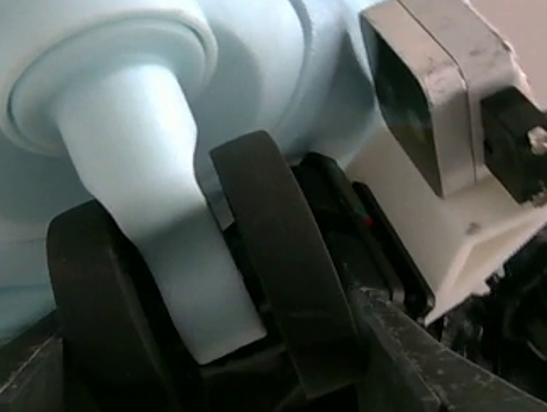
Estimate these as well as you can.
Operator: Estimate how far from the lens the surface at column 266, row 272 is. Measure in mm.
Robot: 125 millimeters
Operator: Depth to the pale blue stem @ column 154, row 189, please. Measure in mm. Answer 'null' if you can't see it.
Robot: 128 millimeters
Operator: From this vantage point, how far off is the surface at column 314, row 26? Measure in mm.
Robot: 170 millimeters
